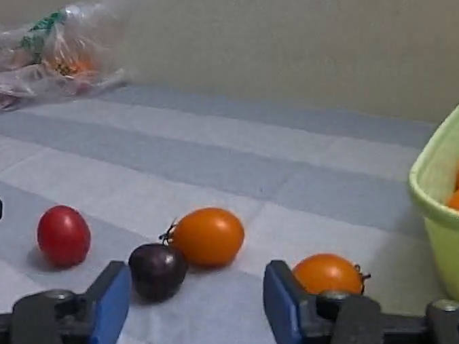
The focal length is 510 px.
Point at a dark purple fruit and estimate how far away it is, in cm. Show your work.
Pixel: (159, 271)
Edges: (143, 244), (172, 297)
Span in the image = √((172 − 143)² + (297 − 244)²) = 60 px
True span ≈ 2.8 cm
Distance from the camera = focal length × true span / span in the image = 510 × 2.8 / 60 = 23.8 cm
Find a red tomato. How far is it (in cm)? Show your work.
Pixel: (64, 235)
Edges: (49, 208), (77, 265)
Span in the image = √((77 − 49)² + (265 − 208)²) = 64 px
True span ≈ 3.4 cm
Distance from the camera = focal length × true span / span in the image = 510 × 3.4 / 64 = 27.1 cm
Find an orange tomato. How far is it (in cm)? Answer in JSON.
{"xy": [208, 238], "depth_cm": 24.4}
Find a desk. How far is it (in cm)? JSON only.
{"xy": [273, 153], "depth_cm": 37.1}
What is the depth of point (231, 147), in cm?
39.1
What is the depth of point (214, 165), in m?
0.365
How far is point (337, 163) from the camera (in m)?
0.345
